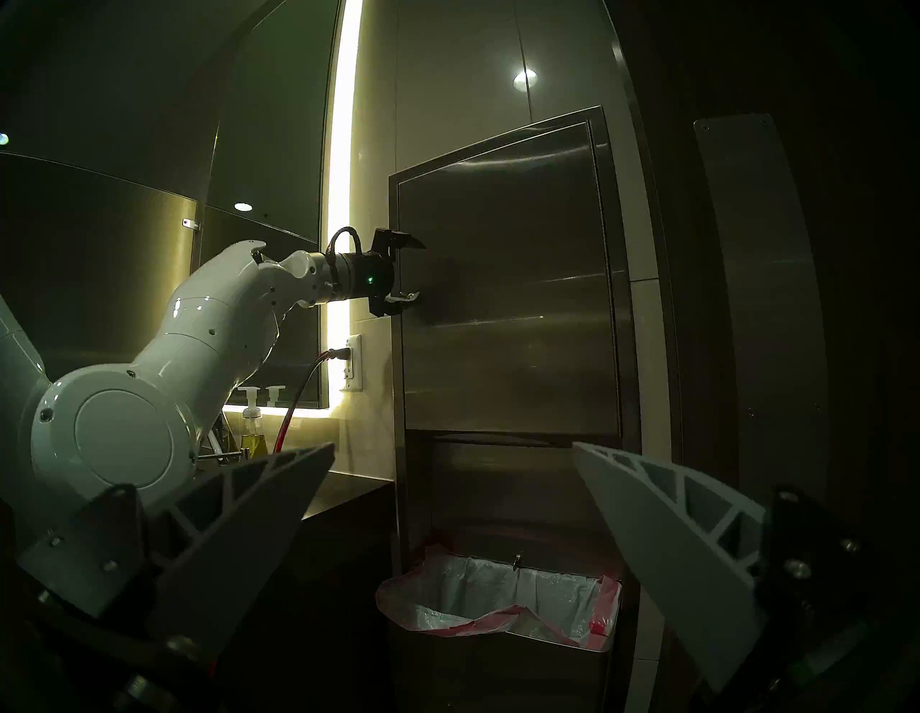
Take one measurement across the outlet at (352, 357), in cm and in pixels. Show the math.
Actual span ≈ 11.7 cm
Opposite edges: (352, 335), (352, 391)
Span in the image = 391 - 335 = 56 px
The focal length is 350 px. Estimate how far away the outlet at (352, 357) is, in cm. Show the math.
Depth = focal length * actual span / span in the image = 350 * 11.7 / 56 = 73.1 cm
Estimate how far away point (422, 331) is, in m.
0.659
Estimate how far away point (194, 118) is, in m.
1.137
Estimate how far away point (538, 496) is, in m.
0.615
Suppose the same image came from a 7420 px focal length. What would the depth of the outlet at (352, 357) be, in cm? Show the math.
Depth = focal length * actual span / span in the image = 7420 * 11.7 / 56 = 1550.2 cm
